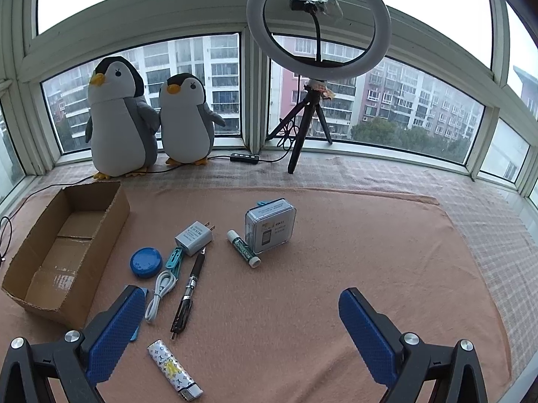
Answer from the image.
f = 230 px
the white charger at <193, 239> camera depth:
33.6cm.
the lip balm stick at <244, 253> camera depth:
32.8cm.
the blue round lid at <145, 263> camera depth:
31.3cm.
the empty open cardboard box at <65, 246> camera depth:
34.3cm.
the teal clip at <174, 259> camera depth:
31.0cm.
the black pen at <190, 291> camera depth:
28.9cm.
